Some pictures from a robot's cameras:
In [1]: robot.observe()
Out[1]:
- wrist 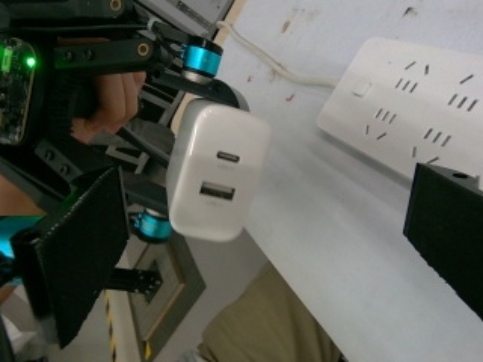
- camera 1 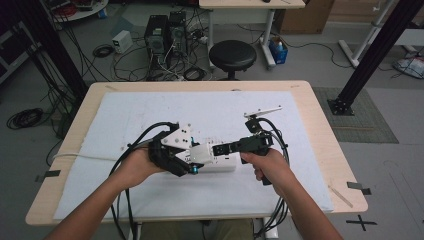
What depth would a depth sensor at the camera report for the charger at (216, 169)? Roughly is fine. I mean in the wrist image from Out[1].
about 11 centimetres
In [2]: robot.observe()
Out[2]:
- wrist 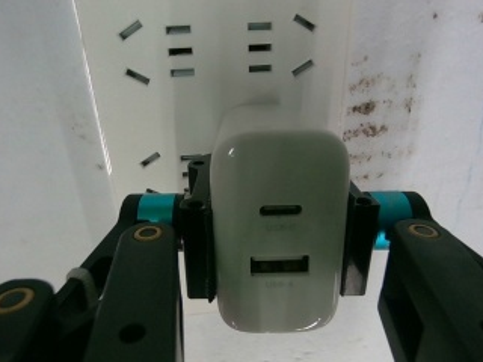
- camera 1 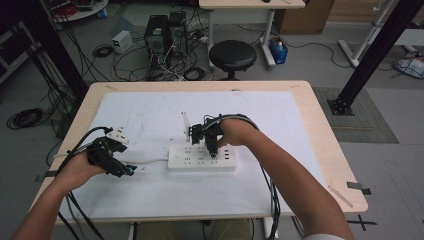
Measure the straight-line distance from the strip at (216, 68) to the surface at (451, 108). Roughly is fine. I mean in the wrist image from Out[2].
about 11 centimetres
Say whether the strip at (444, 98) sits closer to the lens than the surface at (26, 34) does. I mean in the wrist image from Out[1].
no
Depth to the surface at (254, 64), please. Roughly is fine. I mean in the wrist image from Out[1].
about 45 centimetres
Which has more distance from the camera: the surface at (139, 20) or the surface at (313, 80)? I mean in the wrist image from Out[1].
the surface at (313, 80)
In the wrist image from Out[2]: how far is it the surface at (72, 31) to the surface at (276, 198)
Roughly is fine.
about 10 centimetres
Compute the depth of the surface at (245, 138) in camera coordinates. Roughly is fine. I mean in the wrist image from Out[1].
about 11 centimetres
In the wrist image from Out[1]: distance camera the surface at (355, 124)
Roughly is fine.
about 26 centimetres
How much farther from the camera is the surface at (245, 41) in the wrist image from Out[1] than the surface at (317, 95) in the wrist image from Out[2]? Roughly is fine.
37 centimetres
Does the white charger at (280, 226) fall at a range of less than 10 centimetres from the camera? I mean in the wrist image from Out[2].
yes
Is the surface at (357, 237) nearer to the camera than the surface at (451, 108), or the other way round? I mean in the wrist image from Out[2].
the surface at (357, 237)
